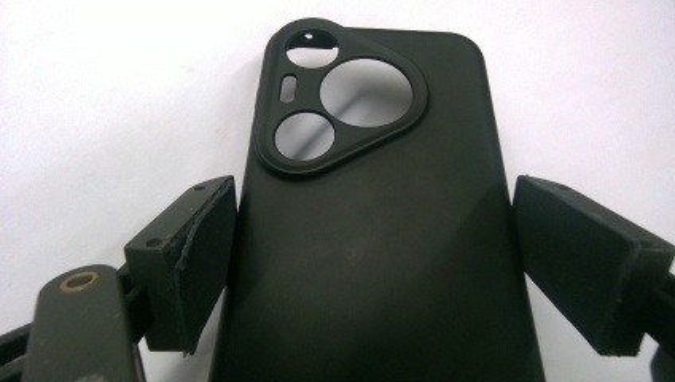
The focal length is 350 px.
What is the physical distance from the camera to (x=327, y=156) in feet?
0.310

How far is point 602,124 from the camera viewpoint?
5.69 inches

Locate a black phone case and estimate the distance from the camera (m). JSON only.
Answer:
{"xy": [374, 231], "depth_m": 0.088}

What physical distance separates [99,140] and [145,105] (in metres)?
0.020

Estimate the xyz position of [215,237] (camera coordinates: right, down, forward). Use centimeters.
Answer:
(-2.8, 1.1, 7.9)

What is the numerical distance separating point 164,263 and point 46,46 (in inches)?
5.33

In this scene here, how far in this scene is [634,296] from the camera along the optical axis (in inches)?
2.47

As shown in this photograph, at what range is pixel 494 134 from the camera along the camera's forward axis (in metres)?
0.099

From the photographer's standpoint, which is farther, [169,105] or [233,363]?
[169,105]

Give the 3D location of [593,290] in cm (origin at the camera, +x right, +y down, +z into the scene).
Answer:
(5.2, 2.0, 6.9)

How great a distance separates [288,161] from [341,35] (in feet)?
0.148

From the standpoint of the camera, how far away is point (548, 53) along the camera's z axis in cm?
16.0

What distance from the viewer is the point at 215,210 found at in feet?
0.259

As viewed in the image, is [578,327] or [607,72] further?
[607,72]

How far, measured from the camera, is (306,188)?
9.3 cm

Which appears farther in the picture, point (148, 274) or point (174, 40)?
point (174, 40)

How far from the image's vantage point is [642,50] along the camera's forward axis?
166 millimetres

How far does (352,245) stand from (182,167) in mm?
70
